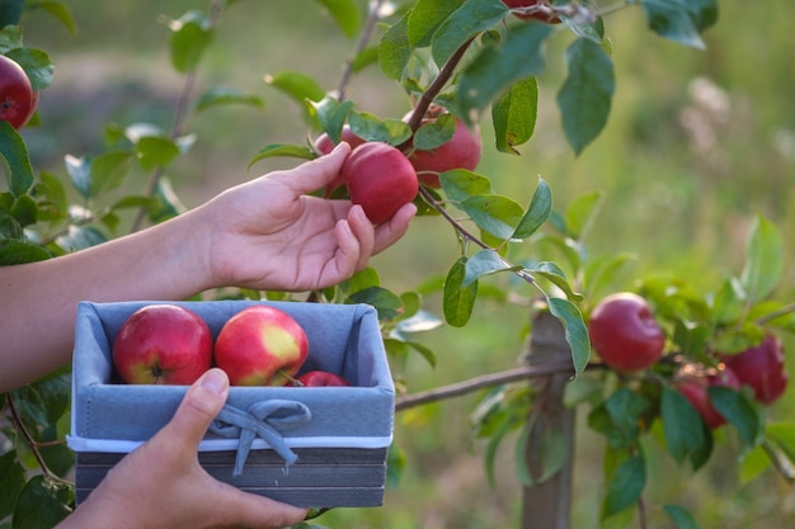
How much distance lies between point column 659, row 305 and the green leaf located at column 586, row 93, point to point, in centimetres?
Approximately 72.6 cm.
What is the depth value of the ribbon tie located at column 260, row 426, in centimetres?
Approximately 99.5 cm.
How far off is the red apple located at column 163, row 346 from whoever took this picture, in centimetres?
Approximately 107.1 cm.
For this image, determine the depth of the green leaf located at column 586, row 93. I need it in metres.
Approximately 0.918 m.
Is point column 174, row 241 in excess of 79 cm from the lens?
Yes.
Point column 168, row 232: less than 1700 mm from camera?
Yes.
